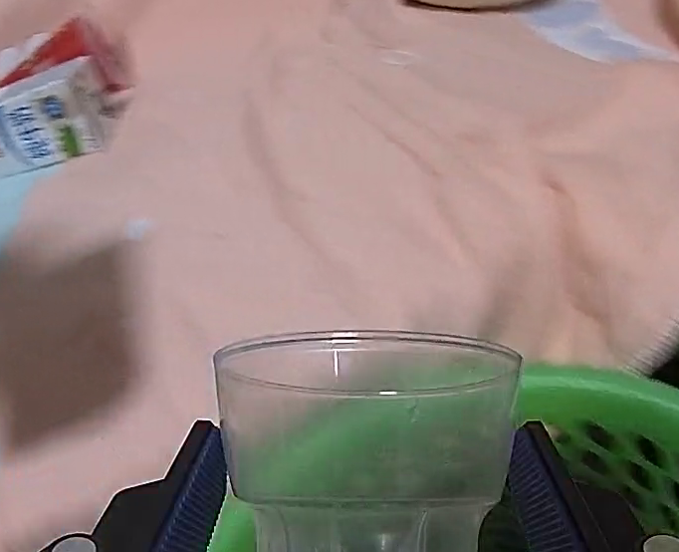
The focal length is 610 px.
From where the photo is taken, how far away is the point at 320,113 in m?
0.369

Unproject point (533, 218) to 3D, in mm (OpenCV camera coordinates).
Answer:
(83, -25, 253)

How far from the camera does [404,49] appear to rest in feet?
1.363

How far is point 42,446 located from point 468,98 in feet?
0.959

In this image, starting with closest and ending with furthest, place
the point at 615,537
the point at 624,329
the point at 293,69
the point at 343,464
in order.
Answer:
the point at 615,537 < the point at 343,464 < the point at 624,329 < the point at 293,69

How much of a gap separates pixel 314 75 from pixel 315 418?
0.352 meters

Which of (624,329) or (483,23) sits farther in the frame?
(483,23)

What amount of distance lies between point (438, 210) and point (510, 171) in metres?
0.037

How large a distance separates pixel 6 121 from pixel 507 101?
0.363 meters

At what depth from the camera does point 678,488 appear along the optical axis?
231 millimetres

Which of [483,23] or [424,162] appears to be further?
[483,23]

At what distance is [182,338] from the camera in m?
0.263

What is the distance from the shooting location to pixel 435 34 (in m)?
0.426

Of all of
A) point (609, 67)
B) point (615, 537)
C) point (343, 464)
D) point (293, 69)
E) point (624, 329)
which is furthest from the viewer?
point (293, 69)

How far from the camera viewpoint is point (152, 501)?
0.280 ft

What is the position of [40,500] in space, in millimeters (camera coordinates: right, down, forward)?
(-124, 92, 219)

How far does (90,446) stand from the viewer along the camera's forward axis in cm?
23.3

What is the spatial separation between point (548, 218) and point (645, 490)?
0.136 metres

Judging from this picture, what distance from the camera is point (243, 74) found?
452 millimetres

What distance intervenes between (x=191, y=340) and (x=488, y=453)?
18.1cm

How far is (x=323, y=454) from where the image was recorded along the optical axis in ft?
0.327

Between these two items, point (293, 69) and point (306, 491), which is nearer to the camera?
point (306, 491)

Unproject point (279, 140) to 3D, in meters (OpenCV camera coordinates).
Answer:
(-0.036, -0.080, 0.359)
